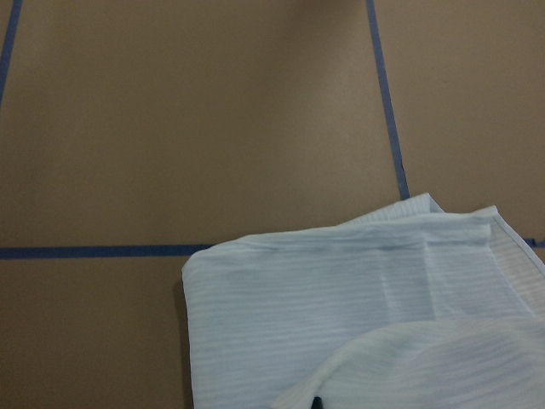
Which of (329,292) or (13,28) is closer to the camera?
(329,292)

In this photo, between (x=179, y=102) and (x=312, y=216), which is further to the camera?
(x=179, y=102)

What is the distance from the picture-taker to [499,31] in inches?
19.11

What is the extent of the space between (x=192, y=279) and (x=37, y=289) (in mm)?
129

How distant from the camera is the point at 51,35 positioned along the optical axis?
1.369 feet

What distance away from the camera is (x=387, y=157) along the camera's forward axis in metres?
0.409

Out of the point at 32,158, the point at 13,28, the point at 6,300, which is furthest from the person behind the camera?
the point at 13,28

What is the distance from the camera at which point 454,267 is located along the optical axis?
367mm

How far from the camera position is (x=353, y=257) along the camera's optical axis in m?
0.361

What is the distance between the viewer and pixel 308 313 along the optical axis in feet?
1.120

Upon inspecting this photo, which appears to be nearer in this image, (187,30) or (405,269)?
(405,269)

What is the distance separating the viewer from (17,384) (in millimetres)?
306

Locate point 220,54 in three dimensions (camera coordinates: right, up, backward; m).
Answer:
(-0.056, 0.165, -0.431)

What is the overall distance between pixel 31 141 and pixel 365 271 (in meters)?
0.336

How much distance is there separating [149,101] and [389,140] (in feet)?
0.823

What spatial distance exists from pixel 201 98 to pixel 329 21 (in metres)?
0.182

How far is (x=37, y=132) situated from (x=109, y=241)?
0.134 m

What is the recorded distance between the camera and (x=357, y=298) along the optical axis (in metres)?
0.349

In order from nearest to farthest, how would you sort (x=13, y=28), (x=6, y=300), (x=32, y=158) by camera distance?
(x=6, y=300) < (x=32, y=158) < (x=13, y=28)

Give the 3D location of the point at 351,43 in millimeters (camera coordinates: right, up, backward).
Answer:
(90, 188, -455)

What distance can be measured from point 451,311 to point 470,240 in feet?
0.238

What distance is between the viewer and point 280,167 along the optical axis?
39.3 centimetres

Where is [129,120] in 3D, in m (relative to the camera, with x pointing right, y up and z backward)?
(-0.143, 0.086, -0.393)
